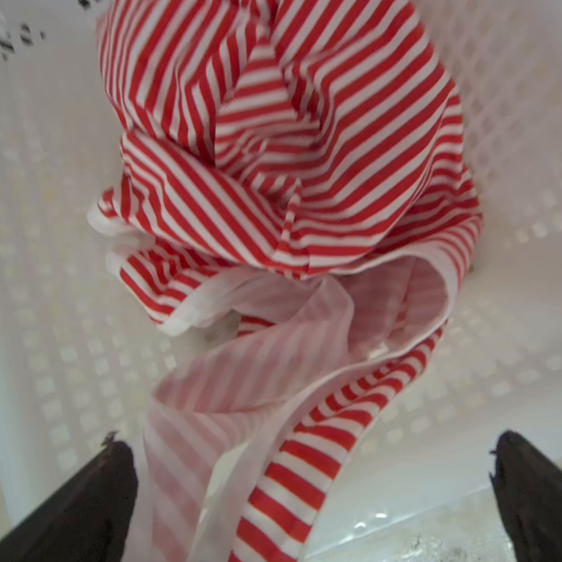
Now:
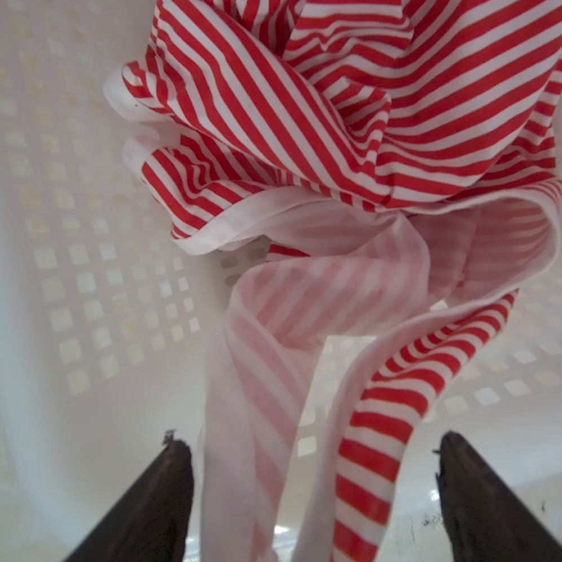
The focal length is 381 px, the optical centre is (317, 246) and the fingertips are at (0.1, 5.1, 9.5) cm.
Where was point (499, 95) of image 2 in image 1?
[386, 163]
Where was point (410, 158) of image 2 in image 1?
[323, 228]
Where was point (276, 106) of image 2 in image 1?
[206, 206]
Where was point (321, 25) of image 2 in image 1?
[234, 137]
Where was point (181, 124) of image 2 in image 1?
[143, 232]
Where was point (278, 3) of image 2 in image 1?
[202, 127]
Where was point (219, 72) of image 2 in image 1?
[163, 187]
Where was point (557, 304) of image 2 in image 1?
[492, 329]
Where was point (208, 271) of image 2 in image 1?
[193, 347]
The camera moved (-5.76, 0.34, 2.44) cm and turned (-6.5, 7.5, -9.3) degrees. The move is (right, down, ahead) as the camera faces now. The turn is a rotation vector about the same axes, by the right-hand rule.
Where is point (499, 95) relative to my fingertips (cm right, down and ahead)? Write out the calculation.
Same point in image 1: (386, 163)
Lens distortion: small
Corrected for the turn = (386, 163) rotated by (6.5, -7.5, 9.3) degrees = (353, 127)
Shift in x = 353 - 499 = -146 px
Pixels from centre = 353 - 317 = 36 px
Depth = (focal length * move right - pixels from centre * move ahead) / shift = (381 * (-5.76) - 36 * 2.44) / (-146) = (-2194.56 - 87.84) / (-146) = -2282.4 / (-146) = 15.6 cm
Right of the camera: about 7.5 cm
Down from the camera: about -5.8 cm
From the fingertips = (right, down, depth) - fingertips = (7.5, -5.8, 15.6) - (0.1, 5.1, 9.5) = (7.4, -10.9, 6.1) cm
If I closed now, would that point be between the fingertips? no
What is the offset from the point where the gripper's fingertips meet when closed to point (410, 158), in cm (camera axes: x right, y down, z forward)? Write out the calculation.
Same point in image 1: (323, 228)
Lens distortion: small
Corrected for the turn = (323, 228) rotated by (6.5, -7.5, 9.3) degrees = (279, 181)
Shift in x = 279 - 410 = -131 px
Pixels from centre = 279 - 317 = -38 px
Depth = (focal length * move right - pixels from centre * move ahead) / shift = (381 * (-5.76) - (-38) * 2.44) / (-131) = (-2194.56 - (-92.72)) / (-131) = -2101.84 / (-131) = 16.0 cm
Right of the camera: about 3.9 cm
Down from the camera: about -3.5 cm
From the fingertips = (right, down, depth) - fingertips = (3.9, -3.5, 16.0) - (0.1, 5.1, 9.5) = (3.8, -8.6, 6.5) cm
If I closed now, would that point be between the fingertips? no
